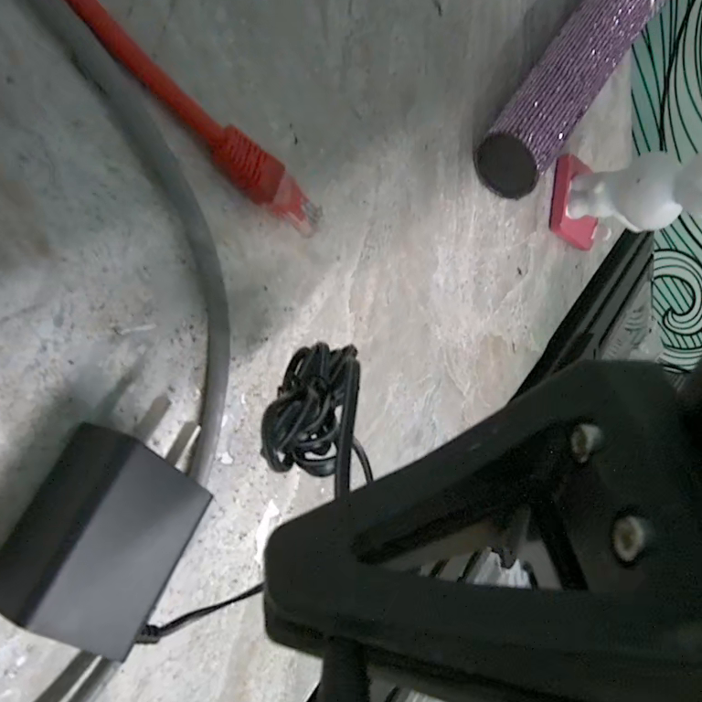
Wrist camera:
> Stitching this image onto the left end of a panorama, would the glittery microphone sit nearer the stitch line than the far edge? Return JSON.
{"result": "yes"}
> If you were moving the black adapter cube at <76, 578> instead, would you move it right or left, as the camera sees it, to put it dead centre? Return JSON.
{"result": "right"}
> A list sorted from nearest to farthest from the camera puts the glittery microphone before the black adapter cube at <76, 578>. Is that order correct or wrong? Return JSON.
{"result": "wrong"}
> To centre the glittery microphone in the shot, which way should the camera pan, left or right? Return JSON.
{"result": "right"}
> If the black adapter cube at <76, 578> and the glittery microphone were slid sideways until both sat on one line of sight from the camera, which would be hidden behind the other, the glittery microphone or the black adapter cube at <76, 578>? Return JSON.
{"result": "the glittery microphone"}
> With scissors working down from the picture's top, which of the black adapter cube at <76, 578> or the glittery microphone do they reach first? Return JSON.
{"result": "the glittery microphone"}
